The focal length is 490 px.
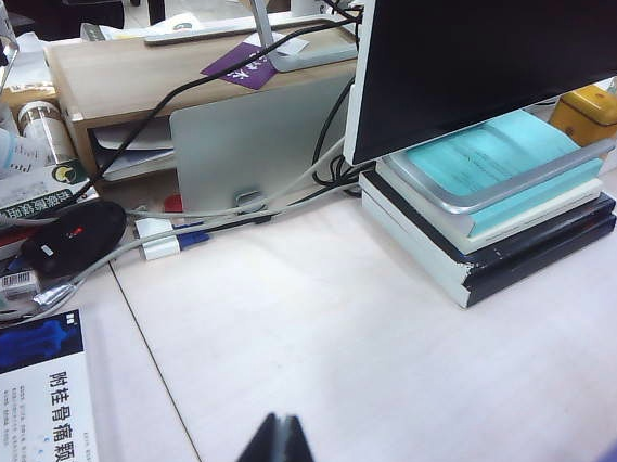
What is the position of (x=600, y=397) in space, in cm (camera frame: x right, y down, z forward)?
(29.6, 16.9, 49.1)

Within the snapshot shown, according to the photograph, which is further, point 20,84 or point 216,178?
point 20,84

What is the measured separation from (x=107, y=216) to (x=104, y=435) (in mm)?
241

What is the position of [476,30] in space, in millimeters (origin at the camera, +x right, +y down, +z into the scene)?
(149, -178, 431)

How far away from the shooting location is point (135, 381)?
47.6cm

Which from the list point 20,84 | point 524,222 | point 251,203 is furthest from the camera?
point 20,84

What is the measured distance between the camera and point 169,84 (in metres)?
0.623

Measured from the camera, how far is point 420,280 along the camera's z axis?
1.942 ft

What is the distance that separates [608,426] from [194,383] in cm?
40.1

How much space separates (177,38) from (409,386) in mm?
567

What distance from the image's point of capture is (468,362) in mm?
512

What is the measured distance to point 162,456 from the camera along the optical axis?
1.405 ft

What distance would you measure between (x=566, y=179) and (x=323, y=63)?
14.41 inches

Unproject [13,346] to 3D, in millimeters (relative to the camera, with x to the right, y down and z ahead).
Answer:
(-272, 107, 471)

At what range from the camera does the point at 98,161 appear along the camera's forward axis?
591mm

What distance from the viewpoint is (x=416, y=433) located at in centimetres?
45.4

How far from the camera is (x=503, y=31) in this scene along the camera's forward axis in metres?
0.453

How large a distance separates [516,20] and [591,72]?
0.210 meters

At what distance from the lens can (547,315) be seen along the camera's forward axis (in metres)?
0.565

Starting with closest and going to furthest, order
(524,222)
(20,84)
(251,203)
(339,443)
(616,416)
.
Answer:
(339,443) < (616,416) < (524,222) < (251,203) < (20,84)

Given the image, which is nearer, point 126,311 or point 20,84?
point 126,311

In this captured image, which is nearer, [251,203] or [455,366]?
[455,366]

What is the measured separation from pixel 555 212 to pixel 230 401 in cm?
45.4
